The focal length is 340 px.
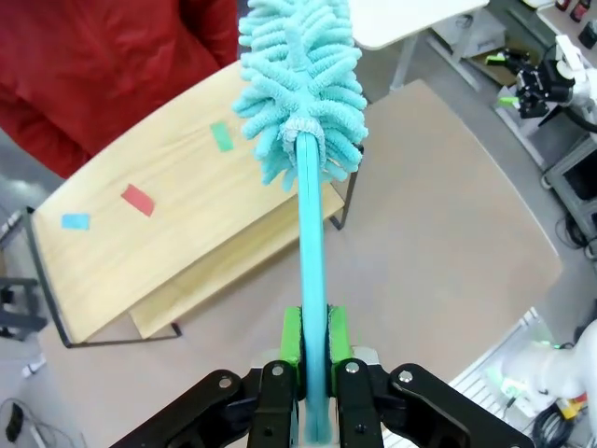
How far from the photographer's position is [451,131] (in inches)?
28.94

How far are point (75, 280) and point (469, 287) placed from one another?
2.286 ft

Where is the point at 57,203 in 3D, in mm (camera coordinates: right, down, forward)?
(-328, -35, 366)

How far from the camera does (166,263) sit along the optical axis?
1.109 feet

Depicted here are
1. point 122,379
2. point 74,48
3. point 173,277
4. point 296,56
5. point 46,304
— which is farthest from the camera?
point 46,304

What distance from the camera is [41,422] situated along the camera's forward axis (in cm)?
135.6

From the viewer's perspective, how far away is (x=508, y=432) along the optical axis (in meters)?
0.07

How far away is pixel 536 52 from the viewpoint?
1.86m

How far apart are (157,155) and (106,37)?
24.2 cm

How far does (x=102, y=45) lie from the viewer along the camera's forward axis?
40.2cm

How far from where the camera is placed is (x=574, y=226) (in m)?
1.51

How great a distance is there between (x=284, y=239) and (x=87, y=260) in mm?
290

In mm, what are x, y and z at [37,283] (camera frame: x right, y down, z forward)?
(-1608, 323, 1577)

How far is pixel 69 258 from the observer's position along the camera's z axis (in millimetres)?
346

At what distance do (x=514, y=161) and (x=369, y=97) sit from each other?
903 mm

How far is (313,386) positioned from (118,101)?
1.951 feet

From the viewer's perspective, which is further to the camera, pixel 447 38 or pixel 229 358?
pixel 447 38

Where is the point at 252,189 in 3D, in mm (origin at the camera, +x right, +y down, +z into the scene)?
(-55, -43, 353)

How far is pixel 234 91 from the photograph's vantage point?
1.273 feet

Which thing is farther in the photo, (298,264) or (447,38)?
(447,38)

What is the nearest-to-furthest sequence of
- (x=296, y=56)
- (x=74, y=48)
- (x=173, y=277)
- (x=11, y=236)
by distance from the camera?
1. (x=296, y=56)
2. (x=173, y=277)
3. (x=74, y=48)
4. (x=11, y=236)

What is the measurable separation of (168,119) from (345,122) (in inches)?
12.49

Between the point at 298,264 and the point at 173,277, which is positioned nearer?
the point at 173,277
